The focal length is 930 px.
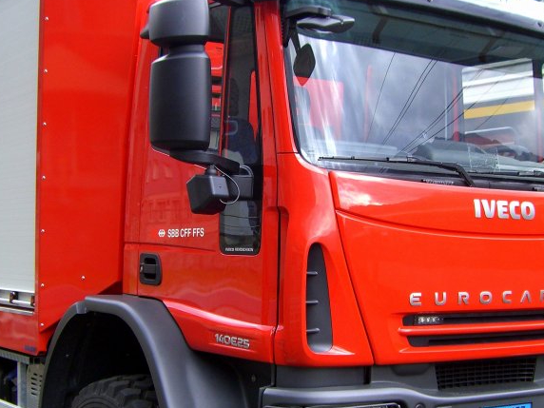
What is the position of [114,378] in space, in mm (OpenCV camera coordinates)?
(-723, 804, 4246)

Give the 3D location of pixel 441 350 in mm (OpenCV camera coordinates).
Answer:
(671, 578, 3648)

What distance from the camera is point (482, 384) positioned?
3856 mm

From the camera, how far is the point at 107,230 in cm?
459

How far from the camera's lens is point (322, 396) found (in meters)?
3.34

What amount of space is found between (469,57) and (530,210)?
76 centimetres

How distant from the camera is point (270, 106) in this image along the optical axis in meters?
3.62

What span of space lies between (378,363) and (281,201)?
0.72 metres

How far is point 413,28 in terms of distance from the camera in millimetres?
3941

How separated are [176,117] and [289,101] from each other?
1.45ft

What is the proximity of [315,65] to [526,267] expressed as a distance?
48.6 inches

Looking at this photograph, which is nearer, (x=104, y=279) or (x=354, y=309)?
(x=354, y=309)

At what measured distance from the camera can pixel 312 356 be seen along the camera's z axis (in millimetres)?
3360

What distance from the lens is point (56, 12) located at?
4.70 metres

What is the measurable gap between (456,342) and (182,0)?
1.73m

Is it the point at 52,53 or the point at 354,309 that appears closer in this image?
the point at 354,309

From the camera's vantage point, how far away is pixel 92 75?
465cm

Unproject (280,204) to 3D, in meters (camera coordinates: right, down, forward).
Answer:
(0.03, 0.00, 3.52)

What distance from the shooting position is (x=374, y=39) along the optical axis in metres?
3.83

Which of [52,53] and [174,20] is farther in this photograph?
[52,53]

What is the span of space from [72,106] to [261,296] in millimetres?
1686
